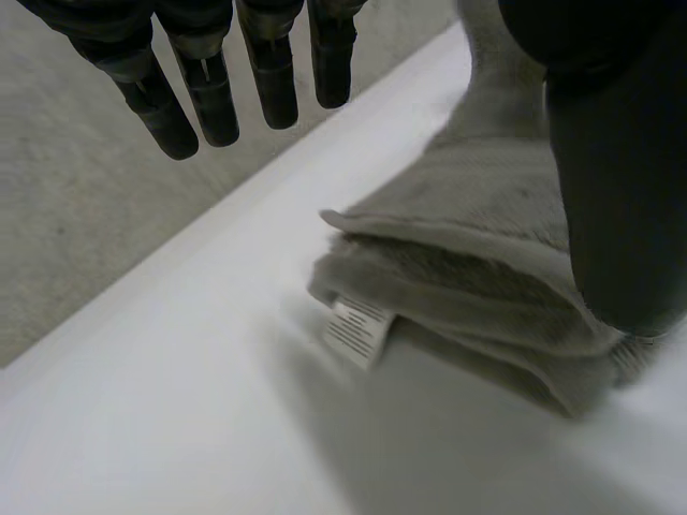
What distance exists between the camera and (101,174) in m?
0.58

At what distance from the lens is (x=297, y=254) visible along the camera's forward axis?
0.43m

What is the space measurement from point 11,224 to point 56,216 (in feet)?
0.17

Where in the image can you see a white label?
(356, 327)

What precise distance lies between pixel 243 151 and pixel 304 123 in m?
0.12

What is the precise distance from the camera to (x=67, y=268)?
1.934 ft

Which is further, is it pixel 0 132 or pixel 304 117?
pixel 304 117

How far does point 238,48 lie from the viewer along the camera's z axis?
25.07 inches

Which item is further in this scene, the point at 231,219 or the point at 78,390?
the point at 231,219

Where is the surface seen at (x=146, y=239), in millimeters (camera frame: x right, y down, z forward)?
(-298, -32, 631)

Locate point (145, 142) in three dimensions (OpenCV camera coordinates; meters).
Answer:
(-0.287, -0.171, 0.603)

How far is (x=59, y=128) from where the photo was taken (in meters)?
0.55

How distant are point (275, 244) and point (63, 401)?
26.6cm

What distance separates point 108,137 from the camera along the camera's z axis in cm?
58.0

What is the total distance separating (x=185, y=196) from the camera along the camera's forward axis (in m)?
0.65

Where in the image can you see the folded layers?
[472, 269]

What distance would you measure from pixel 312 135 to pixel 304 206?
0.24 meters

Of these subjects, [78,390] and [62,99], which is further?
[62,99]

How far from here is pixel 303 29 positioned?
2.222ft
